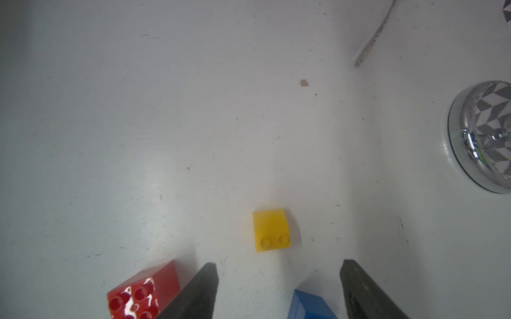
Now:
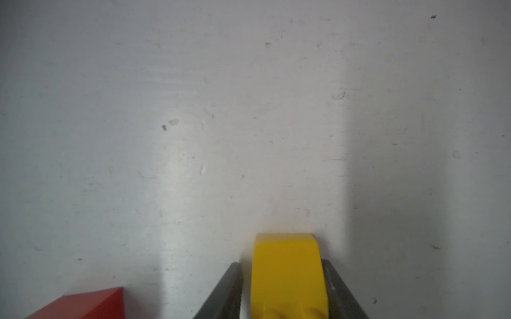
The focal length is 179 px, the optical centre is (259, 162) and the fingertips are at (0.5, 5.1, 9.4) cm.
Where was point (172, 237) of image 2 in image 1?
[199, 226]
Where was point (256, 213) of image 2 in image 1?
[243, 204]
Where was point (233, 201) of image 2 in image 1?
[230, 201]
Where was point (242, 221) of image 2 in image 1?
[236, 210]
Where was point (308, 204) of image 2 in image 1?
[270, 195]
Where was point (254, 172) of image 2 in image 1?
[239, 183]
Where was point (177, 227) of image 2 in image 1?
[201, 220]
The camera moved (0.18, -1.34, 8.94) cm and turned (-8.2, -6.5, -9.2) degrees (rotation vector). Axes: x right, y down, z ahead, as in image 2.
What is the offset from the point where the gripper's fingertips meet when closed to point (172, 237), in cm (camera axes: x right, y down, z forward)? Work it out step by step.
Match in image 1: (199, 226)
Lens distortion: small
With the camera's turn undone = (199, 226) rotated by (8.2, 6.5, 9.2) degrees = (216, 189)
Parallax in y = 189 - 237 = -48 px
Pixels from centre = 189 - 162 = 27 px
Depth = (focal length * move down - pixels from centre * move ahead) / parallax = (179 * (-1.34) - 27 * 8.94) / (-48) = (-239.86 - 241.38) / (-48) = -481.24 / (-48) = 10.0 cm
Right of the camera ~ -4.9 cm
Down from the camera ~ 3.9 cm
From the fingertips = (right, down, depth) - fingertips = (-4.9, 3.9, 10.0) - (0.5, 5.1, 9.4) = (-5.4, -1.2, 0.6) cm
Between the fingers? no
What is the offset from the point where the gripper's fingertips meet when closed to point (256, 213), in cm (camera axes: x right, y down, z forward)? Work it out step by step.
Match in image 1: (243, 204)
Lens distortion: small
With the camera's turn undone = (243, 204) rotated by (8.2, 6.5, 9.2) degrees = (259, 176)
Parallax in y = 176 - 213 = -37 px
Pixels from centre = 176 - 162 = 14 px
Depth = (focal length * move down - pixels from centre * move ahead) / parallax = (179 * (-1.34) - 14 * 8.94) / (-37) = (-239.86 - 125.16) / (-37) = -365.02 / (-37) = 9.9 cm
Right of the camera ~ -0.2 cm
Down from the camera ~ 2.6 cm
From the fingertips = (right, down, depth) - fingertips = (-0.2, 2.6, 9.9) - (0.5, 5.1, 9.4) = (-0.7, -2.5, 0.5) cm
Between the fingers? no
